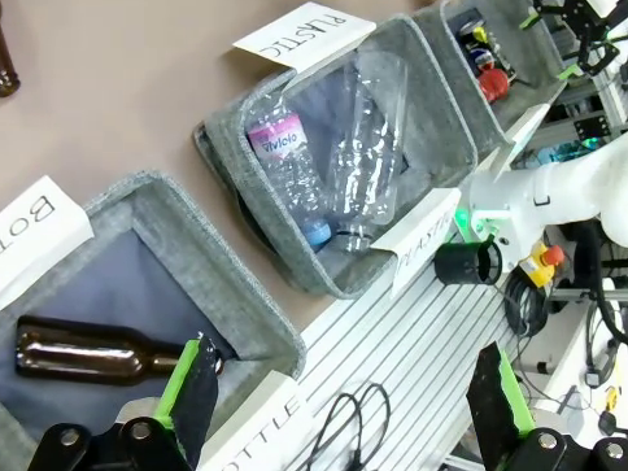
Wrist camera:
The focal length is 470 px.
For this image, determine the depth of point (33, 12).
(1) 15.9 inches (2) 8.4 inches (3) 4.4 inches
1
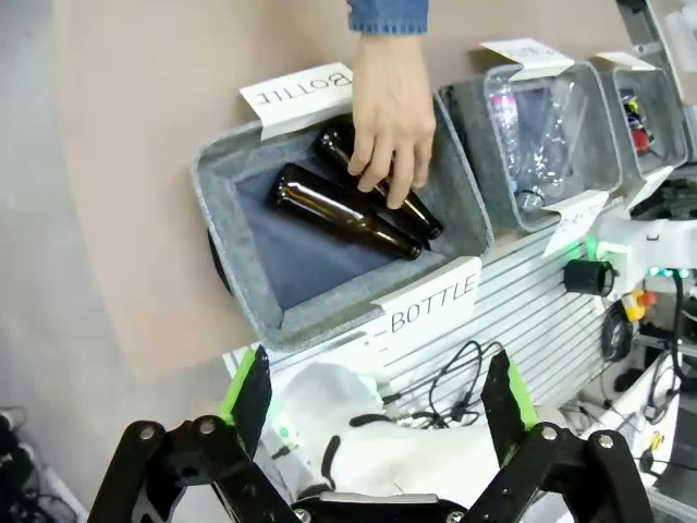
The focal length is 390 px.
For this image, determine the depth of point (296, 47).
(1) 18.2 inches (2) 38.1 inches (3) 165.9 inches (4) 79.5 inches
1
